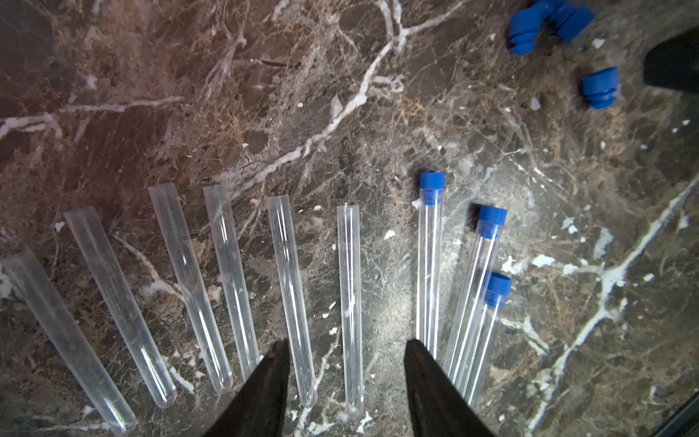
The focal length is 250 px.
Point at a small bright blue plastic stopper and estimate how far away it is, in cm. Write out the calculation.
Location: (493, 216)
Opposite edges: (488, 238), (494, 207)
Size in the image = sqrt((494 - 488)^2 + (238 - 207)^2) = 32 px
Actual size: about 2.0 cm
Depth = focal length * actual size / size in the image = 250 * 2.0 / 32 = 15.6 cm
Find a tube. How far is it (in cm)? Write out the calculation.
Location: (83, 222)
Opposite edges: (77, 209), (168, 406)
Size in the image = sqrt((168 - 77)^2 + (406 - 209)^2) = 217 px
Actual size: about 15.7 cm
Depth = focal length * actual size / size in the image = 250 * 15.7 / 217 = 18.1 cm
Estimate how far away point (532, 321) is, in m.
0.18
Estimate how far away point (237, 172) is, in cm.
17.4
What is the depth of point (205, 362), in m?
0.19
